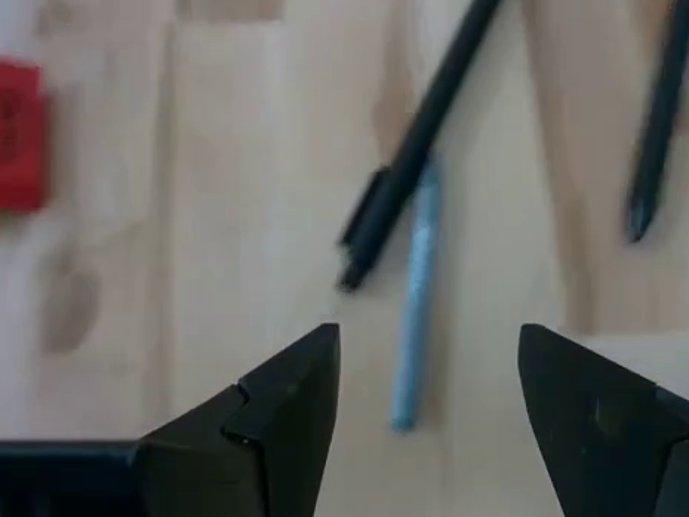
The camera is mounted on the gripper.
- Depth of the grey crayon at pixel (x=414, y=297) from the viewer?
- 15.1 cm
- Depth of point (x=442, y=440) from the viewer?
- 14.3 cm
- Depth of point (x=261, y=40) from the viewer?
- 18.2 cm
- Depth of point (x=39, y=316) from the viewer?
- 16.1 cm
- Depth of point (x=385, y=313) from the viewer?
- 15.4 cm
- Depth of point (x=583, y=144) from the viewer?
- 16.4 cm
